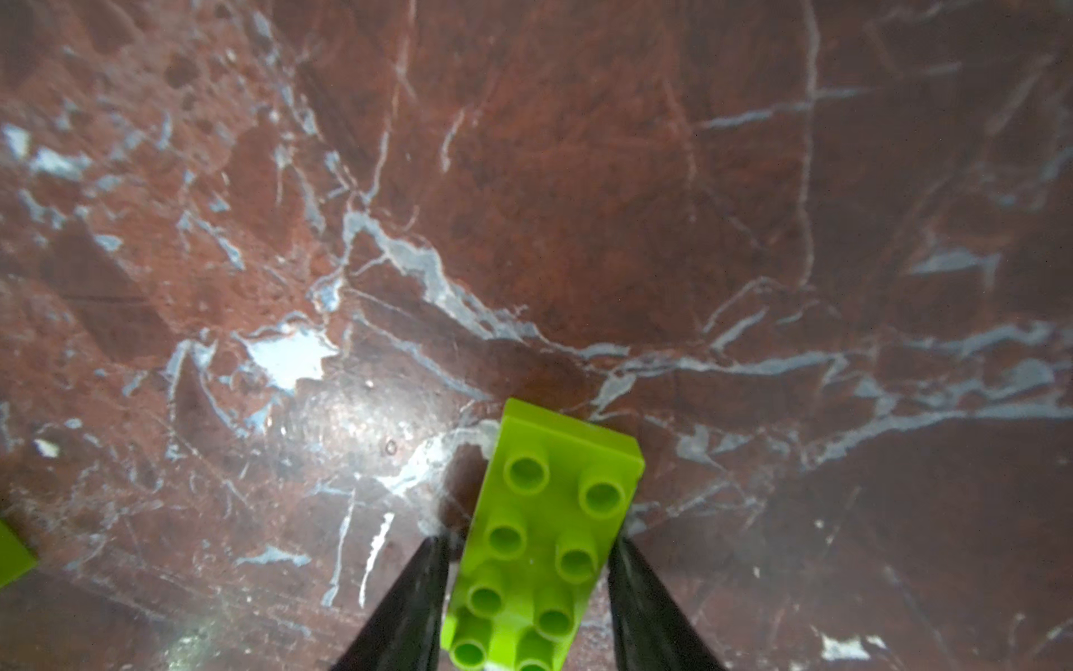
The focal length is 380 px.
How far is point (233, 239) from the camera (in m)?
0.08
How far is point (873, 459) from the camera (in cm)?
8.5
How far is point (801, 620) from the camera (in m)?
0.10
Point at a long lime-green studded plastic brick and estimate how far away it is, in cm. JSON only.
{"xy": [560, 490], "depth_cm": 8.1}
